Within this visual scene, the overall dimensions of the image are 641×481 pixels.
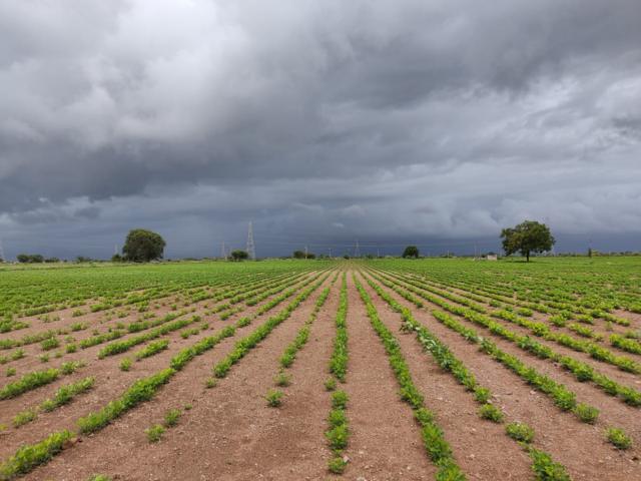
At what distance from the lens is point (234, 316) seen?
2084cm

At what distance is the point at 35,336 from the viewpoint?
1530 centimetres

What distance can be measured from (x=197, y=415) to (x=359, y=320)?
1251cm

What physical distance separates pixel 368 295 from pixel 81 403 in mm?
24192

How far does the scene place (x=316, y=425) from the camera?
7727 millimetres

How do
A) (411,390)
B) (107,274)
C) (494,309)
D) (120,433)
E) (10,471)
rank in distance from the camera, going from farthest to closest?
(107,274) → (494,309) → (411,390) → (120,433) → (10,471)

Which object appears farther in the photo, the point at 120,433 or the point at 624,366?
the point at 624,366

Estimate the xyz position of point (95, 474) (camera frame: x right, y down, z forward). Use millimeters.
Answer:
(-3776, 3928, 5953)

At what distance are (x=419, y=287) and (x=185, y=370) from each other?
2954cm

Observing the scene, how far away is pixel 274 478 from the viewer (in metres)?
5.98

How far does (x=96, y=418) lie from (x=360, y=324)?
13.0m

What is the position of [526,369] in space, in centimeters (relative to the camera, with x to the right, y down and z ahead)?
(596, 372, 1026)

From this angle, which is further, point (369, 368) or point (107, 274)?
point (107, 274)

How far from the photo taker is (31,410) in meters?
8.23

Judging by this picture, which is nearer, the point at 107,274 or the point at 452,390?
the point at 452,390

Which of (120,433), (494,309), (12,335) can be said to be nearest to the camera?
(120,433)

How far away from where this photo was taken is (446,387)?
9680 millimetres

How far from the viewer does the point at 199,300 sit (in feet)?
91.0

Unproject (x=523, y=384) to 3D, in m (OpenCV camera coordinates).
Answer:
(5.53, 3.92, 9.66)

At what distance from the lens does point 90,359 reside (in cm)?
1209

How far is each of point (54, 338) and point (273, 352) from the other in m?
9.63

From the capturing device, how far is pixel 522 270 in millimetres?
65188

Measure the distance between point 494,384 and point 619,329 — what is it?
1070cm
